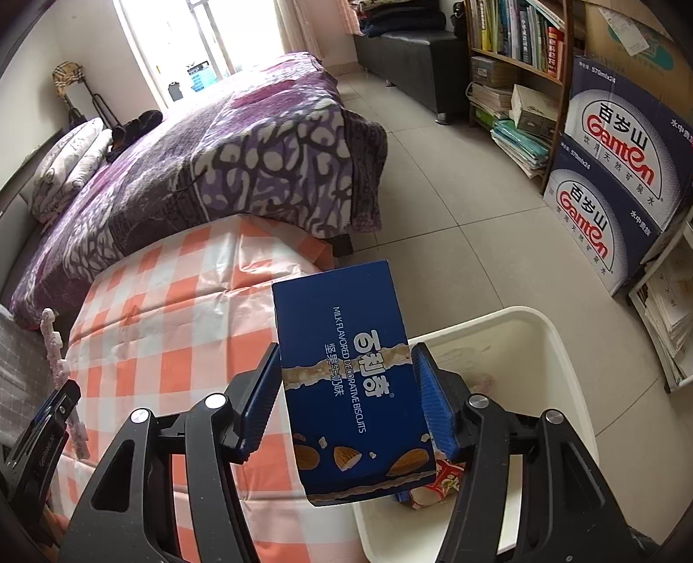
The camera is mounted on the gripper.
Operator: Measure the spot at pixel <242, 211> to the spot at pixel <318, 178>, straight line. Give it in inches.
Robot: Best guess: 5.8 in.
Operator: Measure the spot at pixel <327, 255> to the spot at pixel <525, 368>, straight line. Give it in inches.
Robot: Best guess: 16.1 in.
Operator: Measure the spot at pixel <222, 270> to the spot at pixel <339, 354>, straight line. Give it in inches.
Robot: Best guess: 11.6 in.
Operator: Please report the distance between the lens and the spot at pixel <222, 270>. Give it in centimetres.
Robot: Approximately 34.3 cm.
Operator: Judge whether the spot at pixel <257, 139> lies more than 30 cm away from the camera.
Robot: yes
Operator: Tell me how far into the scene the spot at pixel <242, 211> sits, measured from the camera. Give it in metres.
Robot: Its depth is about 0.436 m.
